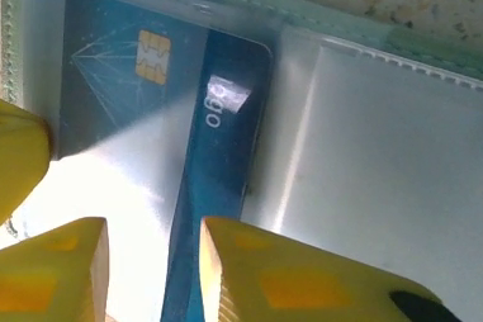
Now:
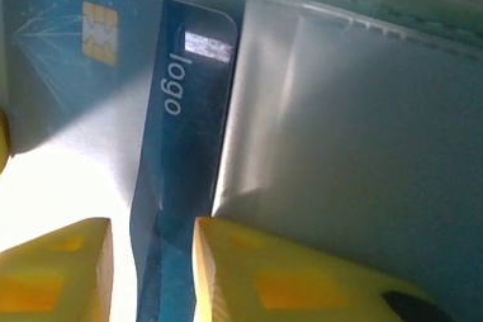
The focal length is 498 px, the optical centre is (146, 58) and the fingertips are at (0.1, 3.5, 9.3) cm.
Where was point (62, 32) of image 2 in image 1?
[118, 55]
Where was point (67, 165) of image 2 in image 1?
[110, 170]
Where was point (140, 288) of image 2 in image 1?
[171, 278]
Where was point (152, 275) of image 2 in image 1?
[184, 266]
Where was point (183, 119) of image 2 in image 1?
[222, 131]
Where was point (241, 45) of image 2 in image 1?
[273, 68]
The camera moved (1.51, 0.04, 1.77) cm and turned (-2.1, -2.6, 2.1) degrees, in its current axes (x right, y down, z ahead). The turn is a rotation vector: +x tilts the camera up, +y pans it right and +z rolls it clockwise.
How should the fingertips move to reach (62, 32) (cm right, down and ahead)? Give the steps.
Match in image 1: (118, 55)
Lens distortion: small
With the camera's turn undone = (118, 55) rotated by (2.1, 2.6, -2.1) degrees = (140, 37)
Parallax in x = 140 - 62 = 78 px
Pixels from centre = 140 - 146 = -6 px
Depth = (focal length * move right - pixels from centre * move ahead) / parallax = (498 * 1.51 - (-6) * 1.77) / 78 = (751.98 - (-10.62)) / 78 = 762.6 / 78 = 9.8 cm
Right of the camera = (x - centre x) * depth / focal length = (62 - 146) * 9.8 / 498 = -1.7 cm
Down from the camera = (y - centre y) * depth / focal length = (32 - 58) * 9.8 / 498 = -0.5 cm
Offset = (right, down, depth) - fingertips = (-1.7, -0.5, 9.8) - (0.1, 3.5, 9.3) = (-1.8, -4.0, 0.5) cm
Is that point where the fingertips would close? no
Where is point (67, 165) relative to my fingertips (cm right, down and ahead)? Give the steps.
Match in image 1: (110, 170)
Lens distortion: small
With the camera's turn undone = (110, 170) rotated by (2.1, 2.6, -2.1) degrees = (137, 152)
Parallax in x = 137 - 67 = 70 px
Pixels from centre = 137 - 146 = -9 px
Depth = (focal length * move right - pixels from centre * move ahead) / parallax = (498 * 1.51 - (-9) * 1.77) / 70 = (751.98 - (-15.93)) / 70 = 767.91 / 70 = 11.0 cm
Right of the camera = (x - centre x) * depth / focal length = (67 - 146) * 11.0 / 498 = -1.7 cm
Down from the camera = (y - centre y) * depth / focal length = (165 - 58) * 11.0 / 498 = 2.4 cm
Offset = (right, down, depth) - fingertips = (-1.7, 2.4, 11.0) - (0.1, 3.5, 9.3) = (-1.8, -1.1, 1.7) cm
Is that point where the fingertips would close? no
